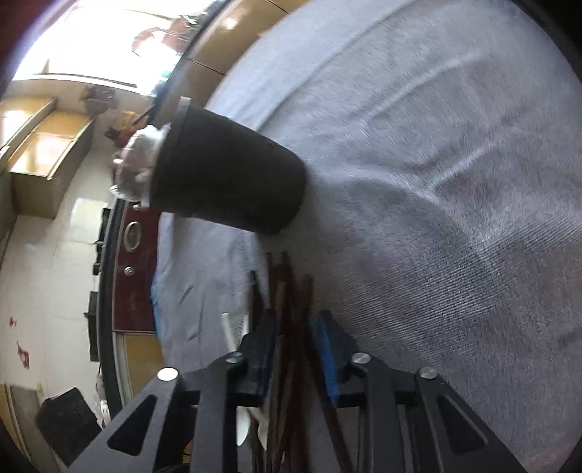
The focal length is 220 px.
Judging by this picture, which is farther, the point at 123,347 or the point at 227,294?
the point at 123,347

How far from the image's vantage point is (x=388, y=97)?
108 mm

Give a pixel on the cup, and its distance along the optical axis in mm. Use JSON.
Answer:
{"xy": [229, 178], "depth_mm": 115}

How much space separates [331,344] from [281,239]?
0.094 metres

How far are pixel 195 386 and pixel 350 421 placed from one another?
3.62 inches

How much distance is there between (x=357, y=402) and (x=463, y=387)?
53mm

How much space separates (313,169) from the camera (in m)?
0.148

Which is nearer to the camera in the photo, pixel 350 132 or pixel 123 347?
pixel 350 132

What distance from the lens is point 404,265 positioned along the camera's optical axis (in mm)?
97

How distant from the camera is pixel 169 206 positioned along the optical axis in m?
0.109

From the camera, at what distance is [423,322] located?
86 mm

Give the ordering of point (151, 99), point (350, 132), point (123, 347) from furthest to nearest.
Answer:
point (151, 99) > point (123, 347) > point (350, 132)

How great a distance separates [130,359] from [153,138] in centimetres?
50.3

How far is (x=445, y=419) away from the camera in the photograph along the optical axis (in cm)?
4.8

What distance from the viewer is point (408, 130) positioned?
0.324ft

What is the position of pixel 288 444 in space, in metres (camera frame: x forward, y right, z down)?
(0.126, -0.004, 0.144)

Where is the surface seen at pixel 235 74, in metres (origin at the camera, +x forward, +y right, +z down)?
(0.349, -0.128, -0.393)

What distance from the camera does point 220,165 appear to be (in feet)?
0.356
